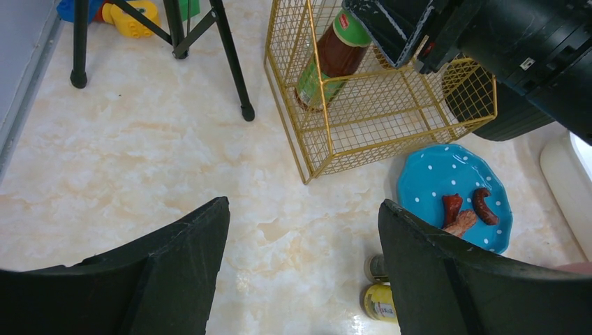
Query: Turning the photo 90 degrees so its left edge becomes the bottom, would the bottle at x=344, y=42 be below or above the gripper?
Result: above
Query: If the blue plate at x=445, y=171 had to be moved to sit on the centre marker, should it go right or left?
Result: left
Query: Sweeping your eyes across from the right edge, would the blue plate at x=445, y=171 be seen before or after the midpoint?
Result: before
